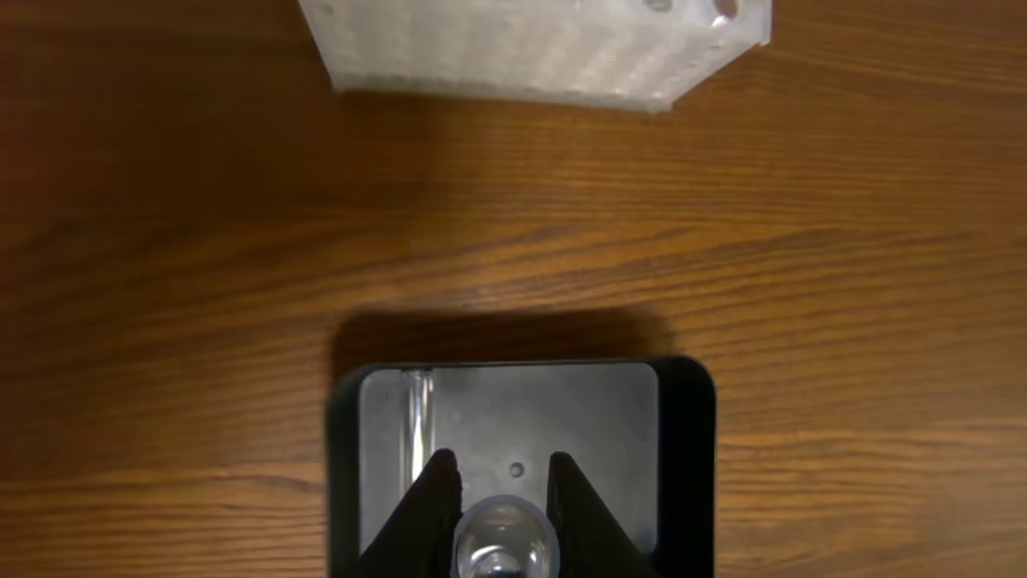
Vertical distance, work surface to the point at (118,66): 0.0 cm
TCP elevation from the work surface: 18.1 cm
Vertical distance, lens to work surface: 27.6 cm
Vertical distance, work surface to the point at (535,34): 6.7 cm
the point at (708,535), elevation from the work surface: 4.0 cm
